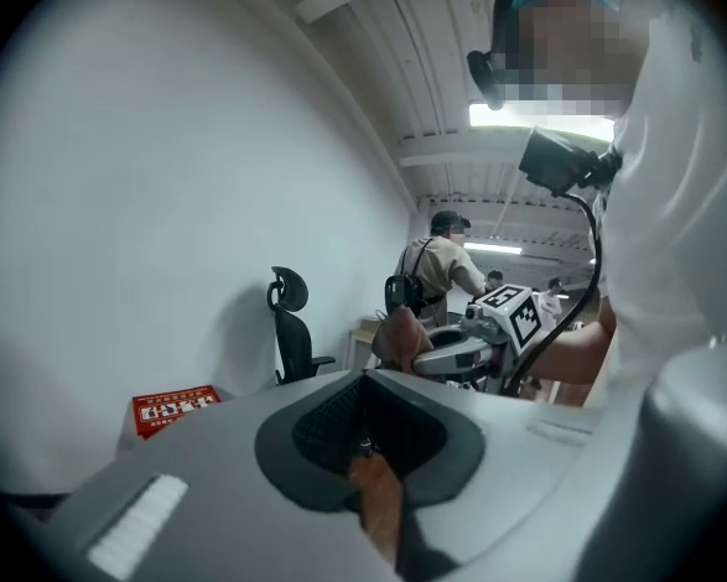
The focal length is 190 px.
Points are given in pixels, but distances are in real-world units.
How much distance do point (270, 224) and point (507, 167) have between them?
2373 mm

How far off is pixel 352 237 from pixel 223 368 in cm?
106.6

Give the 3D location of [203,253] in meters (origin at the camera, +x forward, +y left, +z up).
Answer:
(0.551, 0.574, 0.130)

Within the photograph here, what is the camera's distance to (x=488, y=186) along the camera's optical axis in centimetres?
190.0

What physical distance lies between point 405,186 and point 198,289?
6.745ft

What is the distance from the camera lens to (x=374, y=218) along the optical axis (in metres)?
1.49

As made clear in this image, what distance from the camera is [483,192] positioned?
205.0 centimetres

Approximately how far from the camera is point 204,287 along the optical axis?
0.57 metres

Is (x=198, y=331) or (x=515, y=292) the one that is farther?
(x=198, y=331)

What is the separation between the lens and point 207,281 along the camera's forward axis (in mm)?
579

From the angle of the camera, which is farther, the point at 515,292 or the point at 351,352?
the point at 351,352

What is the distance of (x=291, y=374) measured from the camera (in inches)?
29.96

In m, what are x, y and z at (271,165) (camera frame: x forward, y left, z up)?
(0.688, 0.412, 0.554)

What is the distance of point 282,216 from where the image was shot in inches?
31.48

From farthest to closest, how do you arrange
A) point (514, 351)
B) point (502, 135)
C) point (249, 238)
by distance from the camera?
point (502, 135)
point (249, 238)
point (514, 351)

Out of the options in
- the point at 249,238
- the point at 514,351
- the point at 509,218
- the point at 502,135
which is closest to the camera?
the point at 514,351

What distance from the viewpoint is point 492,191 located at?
1965 millimetres

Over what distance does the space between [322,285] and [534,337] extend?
3.382ft

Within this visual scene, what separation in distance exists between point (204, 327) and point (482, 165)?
2.67 meters

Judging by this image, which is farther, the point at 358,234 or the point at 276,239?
the point at 358,234

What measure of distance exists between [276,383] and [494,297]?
1067mm

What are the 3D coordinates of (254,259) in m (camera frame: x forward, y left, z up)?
(0.727, 0.462, 0.131)

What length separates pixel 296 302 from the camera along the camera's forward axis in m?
0.72
